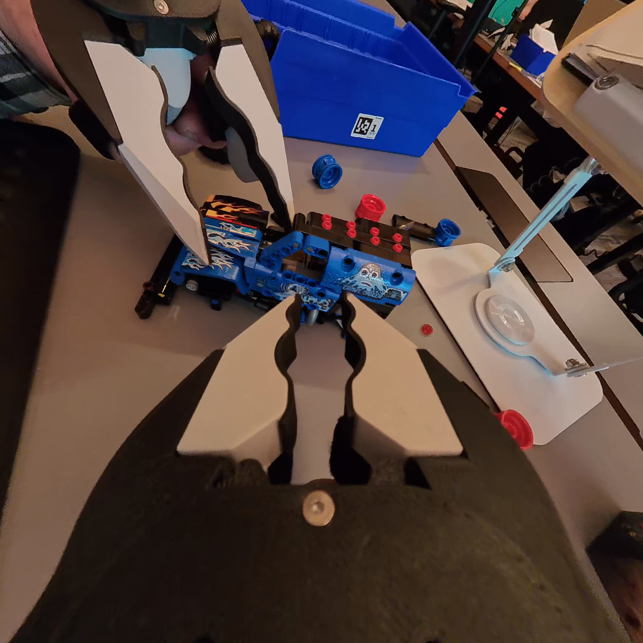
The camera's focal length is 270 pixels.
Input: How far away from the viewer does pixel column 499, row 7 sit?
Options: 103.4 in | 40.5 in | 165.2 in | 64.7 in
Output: 64.7 in
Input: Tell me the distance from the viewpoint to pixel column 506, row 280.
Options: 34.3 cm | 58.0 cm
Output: 34.3 cm
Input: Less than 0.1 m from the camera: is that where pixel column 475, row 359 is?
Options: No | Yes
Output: No
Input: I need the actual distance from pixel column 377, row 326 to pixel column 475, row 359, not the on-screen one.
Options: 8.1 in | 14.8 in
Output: 8.1 in
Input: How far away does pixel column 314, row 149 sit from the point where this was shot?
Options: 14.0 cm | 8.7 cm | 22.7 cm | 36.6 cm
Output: 36.6 cm
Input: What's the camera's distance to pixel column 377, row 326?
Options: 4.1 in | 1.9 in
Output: 4.1 in
